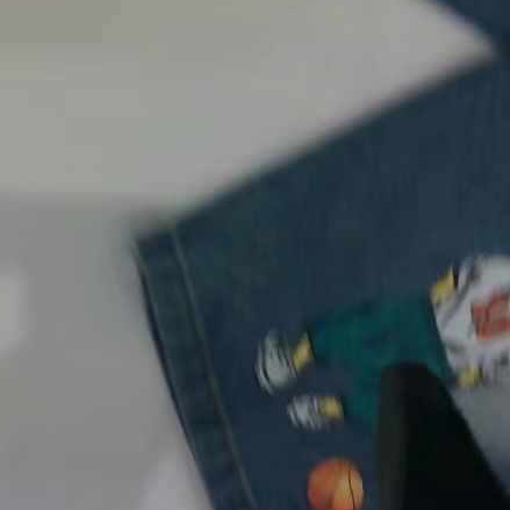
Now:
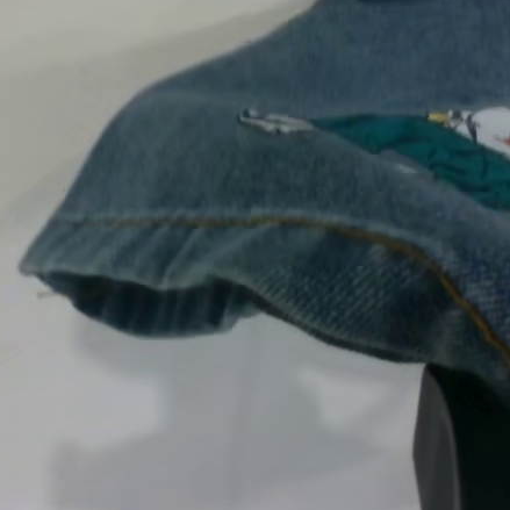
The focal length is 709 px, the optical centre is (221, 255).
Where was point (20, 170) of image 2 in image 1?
[230, 93]
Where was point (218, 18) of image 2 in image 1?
[436, 23]
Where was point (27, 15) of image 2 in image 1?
out of view
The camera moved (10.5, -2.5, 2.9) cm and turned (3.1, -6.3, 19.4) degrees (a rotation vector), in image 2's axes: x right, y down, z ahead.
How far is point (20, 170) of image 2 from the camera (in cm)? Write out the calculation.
Match in image 1: (230, 93)
Lens distortion: small
Corrected for the turn = (230, 93) rotated by (-3.1, 6.3, -19.4) degrees = (259, 125)
Parallax in x = 259 - 20 = 239 px
Pixels from centre = 259 - 221 = 38 px
Depth = (focal length * move right - pixels from centre * move ahead) / parallax = (709 * 10.5 - 38 * 2.9) / 239 = (7444.5 - 110.2) / 239 = 7334.3 / 239 = 30.7 cm
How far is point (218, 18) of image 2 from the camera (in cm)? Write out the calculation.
Match in image 1: (436, 23)
Lens distortion: small
Corrected for the turn = (436, 23) rotated by (-3.1, 6.3, -19.4) degrees = (432, -15)
Parallax in x = 432 - 218 = 214 px
Pixels from centre = 432 - 221 = 211 px
Depth = (focal length * move right - pixels from centre * move ahead) / parallax = (709 * 10.5 - 211 * 2.9) / 214 = (7444.5 - 611.9) / 214 = 6832.6 / 214 = 31.9 cm
